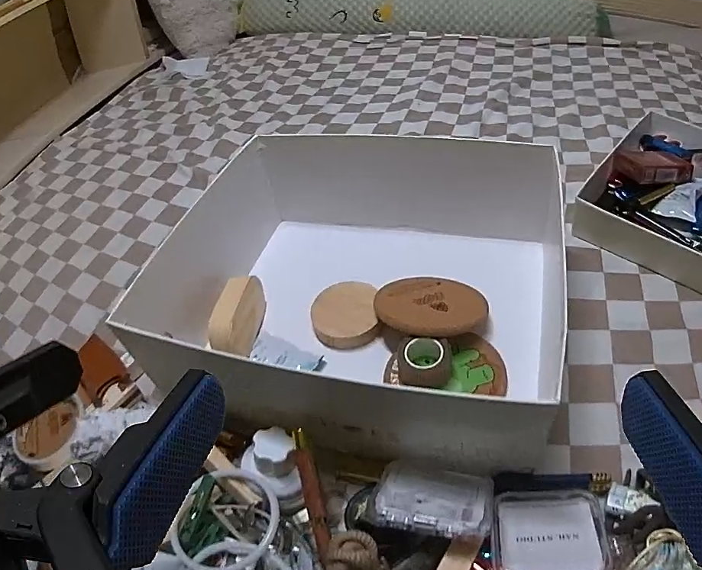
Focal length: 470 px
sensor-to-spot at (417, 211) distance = 47.8 cm.
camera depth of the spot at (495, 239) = 46.7 cm.
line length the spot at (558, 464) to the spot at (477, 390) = 8.5 cm.
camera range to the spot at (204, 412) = 10.5 cm.
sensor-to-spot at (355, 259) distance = 48.4 cm.
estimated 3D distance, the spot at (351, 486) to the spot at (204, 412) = 24.5 cm.
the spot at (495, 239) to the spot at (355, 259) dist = 14.6 cm.
